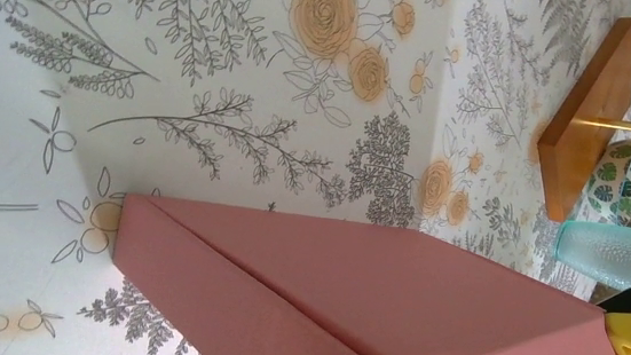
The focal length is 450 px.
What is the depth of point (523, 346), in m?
0.129
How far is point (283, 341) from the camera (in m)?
0.107
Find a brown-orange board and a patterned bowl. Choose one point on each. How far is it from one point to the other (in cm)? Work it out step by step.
Brown-orange board: at (570, 146), depth: about 45.2 cm
Patterned bowl: at (622, 170), depth: about 51.1 cm
Offset in the image plane: about 8.8 cm
Depth offset = 51.1 - 45.2 = 5.9 cm
Distance = sqrt(offset in the image plane^2 + depth offset^2) = sqrt(8.8^2 + 5.9^2) = 10.6 cm
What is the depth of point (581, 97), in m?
0.447
